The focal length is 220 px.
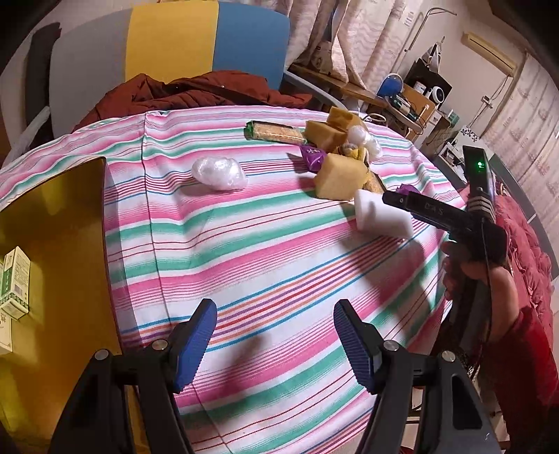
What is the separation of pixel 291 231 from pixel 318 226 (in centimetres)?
3.7

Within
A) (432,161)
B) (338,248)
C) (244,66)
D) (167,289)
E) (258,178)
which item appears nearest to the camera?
(167,289)

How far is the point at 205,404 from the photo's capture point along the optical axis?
0.119 meters

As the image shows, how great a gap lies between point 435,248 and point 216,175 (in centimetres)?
35.8

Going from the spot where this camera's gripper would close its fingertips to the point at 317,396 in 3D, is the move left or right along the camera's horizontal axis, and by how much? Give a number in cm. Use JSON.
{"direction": "right", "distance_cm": 3.5}

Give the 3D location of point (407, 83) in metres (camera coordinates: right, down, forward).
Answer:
(1.431, -1.729, 1.485)

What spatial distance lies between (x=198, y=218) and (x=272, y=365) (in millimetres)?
157

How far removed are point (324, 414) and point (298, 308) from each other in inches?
3.96

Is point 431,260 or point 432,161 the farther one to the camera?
point 432,161

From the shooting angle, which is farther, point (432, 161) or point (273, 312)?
point (432, 161)

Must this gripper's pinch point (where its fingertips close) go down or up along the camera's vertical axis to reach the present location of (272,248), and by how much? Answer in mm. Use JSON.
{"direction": "up", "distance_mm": 30}

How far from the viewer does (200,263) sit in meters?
0.187

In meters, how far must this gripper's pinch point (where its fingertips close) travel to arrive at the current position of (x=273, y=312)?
0.050

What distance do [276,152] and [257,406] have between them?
0.330 metres

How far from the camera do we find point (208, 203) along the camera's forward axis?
0.732 ft

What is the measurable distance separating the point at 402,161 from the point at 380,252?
0.410 metres

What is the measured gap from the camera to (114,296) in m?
0.105

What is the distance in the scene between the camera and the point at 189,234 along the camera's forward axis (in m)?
0.201

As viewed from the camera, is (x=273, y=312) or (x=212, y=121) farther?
(x=212, y=121)

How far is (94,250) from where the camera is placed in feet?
0.364

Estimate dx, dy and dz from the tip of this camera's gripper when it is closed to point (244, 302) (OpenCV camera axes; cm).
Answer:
(-2.5, 1.5, 4.4)

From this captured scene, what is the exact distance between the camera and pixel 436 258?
0.281 m

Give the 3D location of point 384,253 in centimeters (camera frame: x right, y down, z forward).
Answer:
(14.2, 1.2, 25.2)

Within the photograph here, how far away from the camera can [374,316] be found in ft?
0.646

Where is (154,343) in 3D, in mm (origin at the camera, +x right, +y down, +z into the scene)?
(-51, 42, 74)

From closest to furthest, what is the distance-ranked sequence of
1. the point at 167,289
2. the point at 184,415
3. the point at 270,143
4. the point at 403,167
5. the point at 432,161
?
the point at 184,415
the point at 167,289
the point at 270,143
the point at 403,167
the point at 432,161

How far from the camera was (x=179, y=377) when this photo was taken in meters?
0.062
